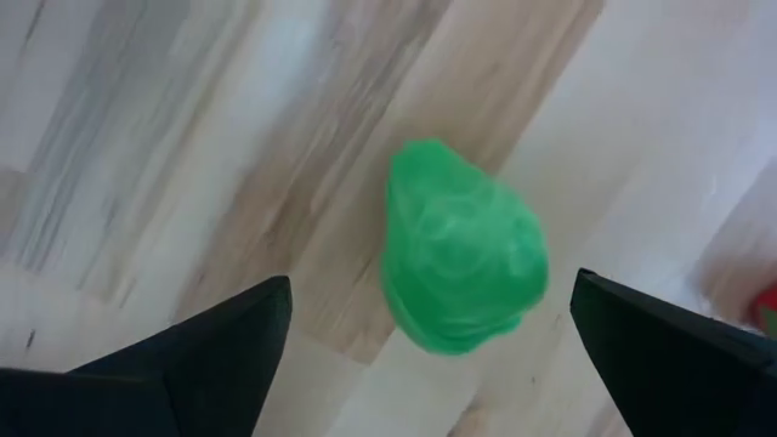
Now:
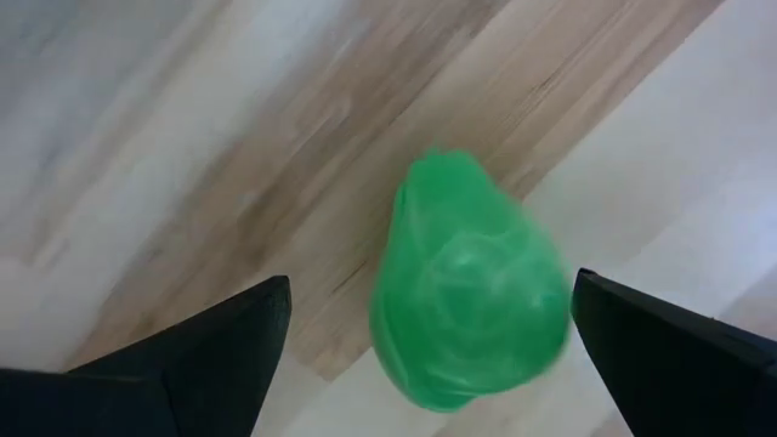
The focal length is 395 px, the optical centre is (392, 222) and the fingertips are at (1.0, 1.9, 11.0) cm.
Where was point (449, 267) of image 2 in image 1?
[430, 227]
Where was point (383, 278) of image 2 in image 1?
[385, 256]
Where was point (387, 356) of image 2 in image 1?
[404, 321]
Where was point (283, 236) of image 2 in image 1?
[303, 241]
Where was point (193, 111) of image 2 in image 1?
[215, 153]
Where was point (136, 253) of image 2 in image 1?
[186, 280]
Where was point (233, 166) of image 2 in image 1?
[251, 192]
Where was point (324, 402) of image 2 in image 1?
[366, 384]
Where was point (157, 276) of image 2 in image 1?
[205, 297]
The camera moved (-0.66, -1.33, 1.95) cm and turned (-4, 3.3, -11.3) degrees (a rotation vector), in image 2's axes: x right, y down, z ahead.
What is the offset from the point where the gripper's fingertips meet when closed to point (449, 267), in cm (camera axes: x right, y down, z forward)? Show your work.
Match in image 1: (430, 227)
Lens distortion: small
With the camera's turn undone = (430, 227) rotated by (4, -3.3, 11.3) degrees = (408, 205)
Disparity in y = 205 - 267 = -62 px
Pixels from centre = 205 - 222 = -17 px
Depth = (focal length * move down - pixels from centre * move ahead) / disparity = (395 * (-1.33) - (-17) * 1.95) / (-62) = (-525.35 - (-33.15)) / (-62) = -492.2 / (-62) = 7.9 cm
Right of the camera = (x - centre x) * depth / focal length = (449 - 392) * 7.9 / 395 = 1.1 cm
Down from the camera = (y - centre y) * depth / focal length = (267 - 222) * 7.9 / 395 = 0.9 cm
Offset = (right, down, depth) - fingertips = (1.1, 0.9, 7.9) - (1.0, 1.9, 11.0) = (0.1, -1.0, -3.1) cm
Would the fingertips close on that exact spot? no
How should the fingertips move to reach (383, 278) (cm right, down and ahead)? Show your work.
Match in image 1: (385, 256)
Lens distortion: small
With the camera's turn undone = (385, 256) rotated by (4, -3.3, 11.3) degrees = (359, 224)
Disparity in y = 224 - 278 = -54 px
Pixels from centre = 224 - 222 = 2 px
Depth = (focal length * move down - pixels from centre * move ahead) / disparity = (395 * (-1.33) - 2 * 1.95) / (-54) = (-525.35 - 3.9) / (-54) = -529.25 / (-54) = 9.8 cm
Right of the camera = (x - centre x) * depth / focal length = (383 - 392) * 9.8 / 395 = -0.2 cm
Down from the camera = (y - centre y) * depth / focal length = (278 - 222) * 9.8 / 395 = 1.4 cm
Offset = (right, down, depth) - fingertips = (-0.2, 1.4, 9.8) - (1.0, 1.9, 11.0) = (-1.2, -0.5, -1.2) cm
Would the fingertips close on that exact spot? yes
